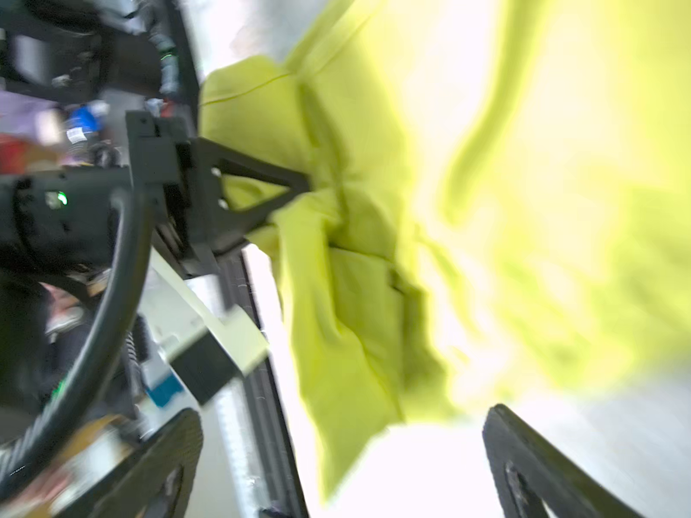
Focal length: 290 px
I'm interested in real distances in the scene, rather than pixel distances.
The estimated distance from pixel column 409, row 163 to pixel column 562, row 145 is 3 in.
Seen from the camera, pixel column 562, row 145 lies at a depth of 5 in.
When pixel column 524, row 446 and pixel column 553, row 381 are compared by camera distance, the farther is pixel column 553, row 381.
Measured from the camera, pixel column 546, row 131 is 5 in away.
